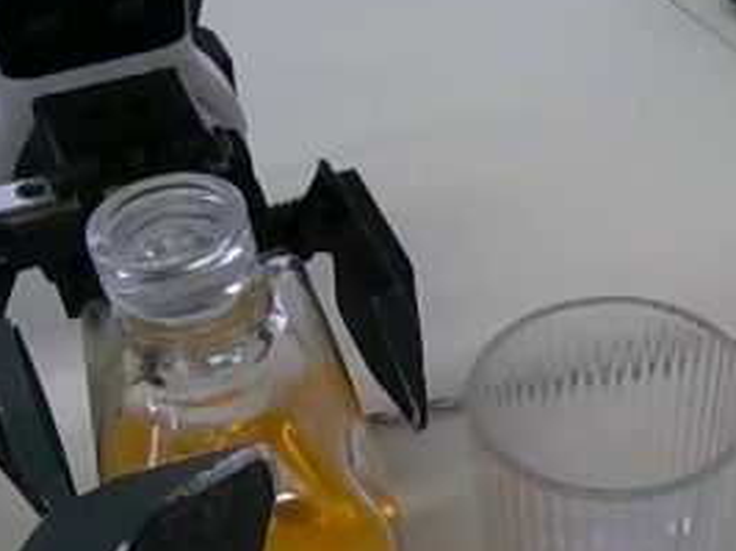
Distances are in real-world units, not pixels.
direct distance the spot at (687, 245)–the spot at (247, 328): 27.1cm
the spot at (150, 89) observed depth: 26.5cm
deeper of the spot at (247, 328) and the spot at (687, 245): the spot at (687, 245)
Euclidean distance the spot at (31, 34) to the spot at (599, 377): 15.1cm
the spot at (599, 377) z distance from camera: 27.3cm
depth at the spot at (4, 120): 26.5cm
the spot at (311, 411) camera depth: 21.6cm
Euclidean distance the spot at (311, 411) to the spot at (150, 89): 9.2cm
